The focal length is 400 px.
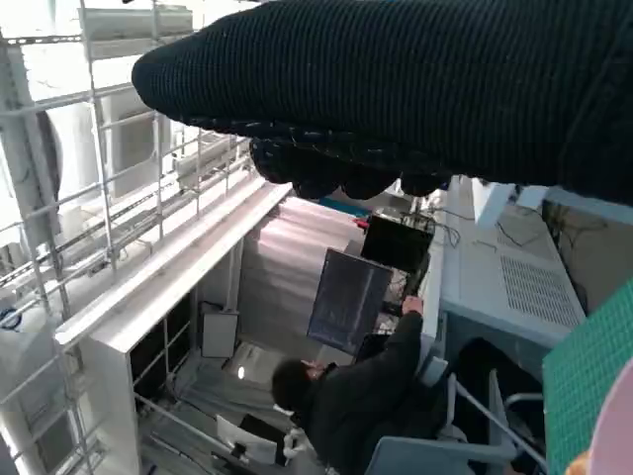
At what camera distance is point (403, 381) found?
1.18 metres

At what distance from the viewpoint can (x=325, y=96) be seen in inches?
2.63

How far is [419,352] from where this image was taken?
120.3 centimetres

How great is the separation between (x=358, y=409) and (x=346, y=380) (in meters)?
0.09

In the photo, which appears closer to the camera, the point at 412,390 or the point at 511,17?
the point at 511,17

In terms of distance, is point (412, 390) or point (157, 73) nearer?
point (157, 73)

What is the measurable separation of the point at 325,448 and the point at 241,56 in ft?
4.25

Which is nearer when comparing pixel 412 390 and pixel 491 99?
pixel 491 99

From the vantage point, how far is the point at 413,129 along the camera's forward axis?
6.4 centimetres

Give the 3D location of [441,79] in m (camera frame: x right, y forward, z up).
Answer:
(0.019, 0.061, 0.024)

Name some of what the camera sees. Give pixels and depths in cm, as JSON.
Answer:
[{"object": "seated person", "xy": [366, 397], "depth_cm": 116.7}]

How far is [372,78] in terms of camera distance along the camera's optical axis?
0.06 metres

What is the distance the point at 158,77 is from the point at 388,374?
1215 mm

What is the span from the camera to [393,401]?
1160mm

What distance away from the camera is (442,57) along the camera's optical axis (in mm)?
60

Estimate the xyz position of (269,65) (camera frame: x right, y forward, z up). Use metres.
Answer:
(-0.008, 0.069, 0.030)

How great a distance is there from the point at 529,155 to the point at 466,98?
1.3cm

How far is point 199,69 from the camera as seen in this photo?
0.07m
